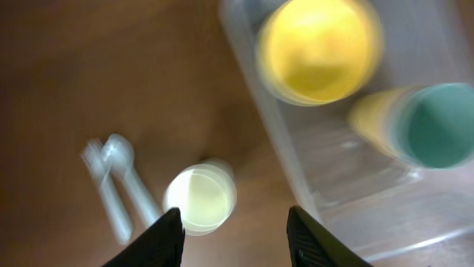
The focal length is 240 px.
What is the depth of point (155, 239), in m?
0.068
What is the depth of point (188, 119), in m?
0.358
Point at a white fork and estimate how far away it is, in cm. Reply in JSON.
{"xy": [99, 170], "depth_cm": 37.5}
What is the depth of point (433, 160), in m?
0.208
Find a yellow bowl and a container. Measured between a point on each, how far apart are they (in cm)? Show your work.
Yellow bowl: pixel (320, 48), depth ~ 30.6 cm
Container: pixel (201, 191), depth ~ 29.2 cm
Gap across the image ~ 23.3 cm
Depth gap = 30.6 - 29.2 = 1.4 cm
Distance = sqrt(gap across the image**2 + depth gap**2) = sqrt(23.3**2 + 1.4**2) = 23.3 cm
